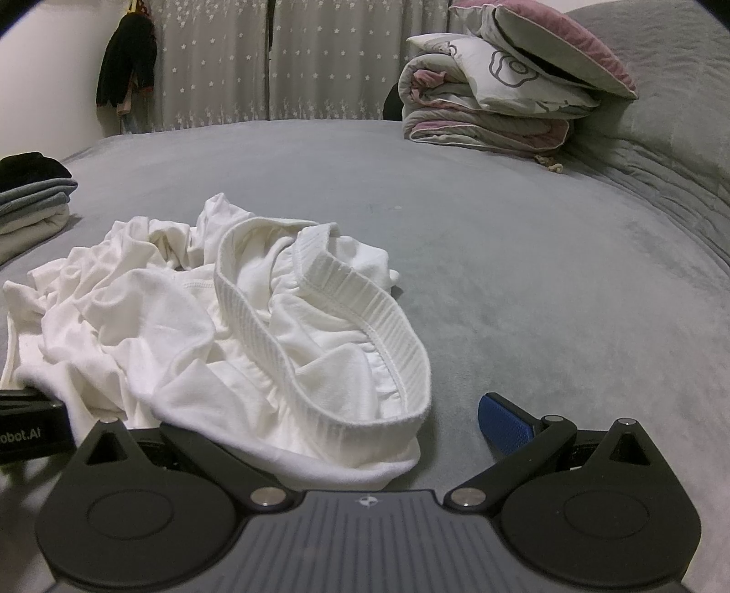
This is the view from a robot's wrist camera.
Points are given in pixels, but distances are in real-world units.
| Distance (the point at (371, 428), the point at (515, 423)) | 1.9 inches |
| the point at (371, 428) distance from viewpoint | 4.0 inches |
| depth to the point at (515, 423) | 3.9 inches |
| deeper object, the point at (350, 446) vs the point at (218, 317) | the point at (218, 317) |
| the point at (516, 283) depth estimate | 9.9 inches |
